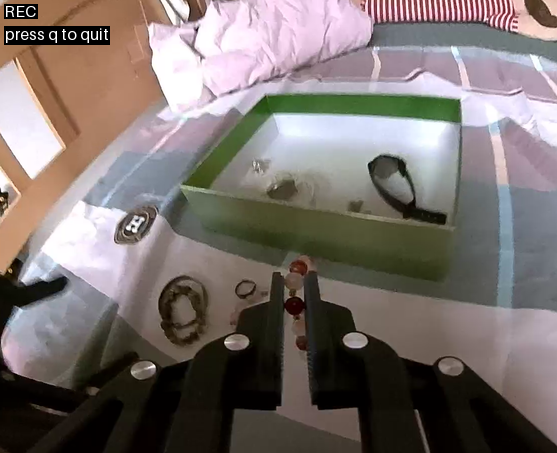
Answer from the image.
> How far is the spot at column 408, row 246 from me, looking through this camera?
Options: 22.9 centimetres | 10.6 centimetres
22.9 centimetres
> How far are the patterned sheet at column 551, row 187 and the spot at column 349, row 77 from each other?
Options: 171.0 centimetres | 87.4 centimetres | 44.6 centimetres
44.6 centimetres
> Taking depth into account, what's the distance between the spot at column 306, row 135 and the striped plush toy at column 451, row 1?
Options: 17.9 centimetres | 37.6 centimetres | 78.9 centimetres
78.9 centimetres
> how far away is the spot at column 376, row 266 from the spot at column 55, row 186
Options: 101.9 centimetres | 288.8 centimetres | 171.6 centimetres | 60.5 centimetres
60.5 centimetres
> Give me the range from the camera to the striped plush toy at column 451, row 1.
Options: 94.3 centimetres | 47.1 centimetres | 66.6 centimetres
66.6 centimetres
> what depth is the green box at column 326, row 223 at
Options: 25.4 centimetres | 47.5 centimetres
25.4 centimetres
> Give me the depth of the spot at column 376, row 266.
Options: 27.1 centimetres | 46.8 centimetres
27.1 centimetres
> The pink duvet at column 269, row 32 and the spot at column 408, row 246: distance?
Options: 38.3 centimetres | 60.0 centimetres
60.0 centimetres
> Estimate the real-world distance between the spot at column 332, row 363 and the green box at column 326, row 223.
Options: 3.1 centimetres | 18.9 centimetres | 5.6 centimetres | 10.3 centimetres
18.9 centimetres
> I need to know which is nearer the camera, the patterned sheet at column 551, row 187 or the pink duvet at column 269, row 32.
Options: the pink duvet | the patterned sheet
the patterned sheet
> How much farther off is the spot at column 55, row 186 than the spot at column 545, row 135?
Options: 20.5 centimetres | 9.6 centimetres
20.5 centimetres
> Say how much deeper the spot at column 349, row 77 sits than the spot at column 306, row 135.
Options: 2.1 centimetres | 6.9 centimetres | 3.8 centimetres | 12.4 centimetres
12.4 centimetres
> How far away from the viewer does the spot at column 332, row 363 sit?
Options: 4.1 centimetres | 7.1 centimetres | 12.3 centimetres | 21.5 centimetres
7.1 centimetres
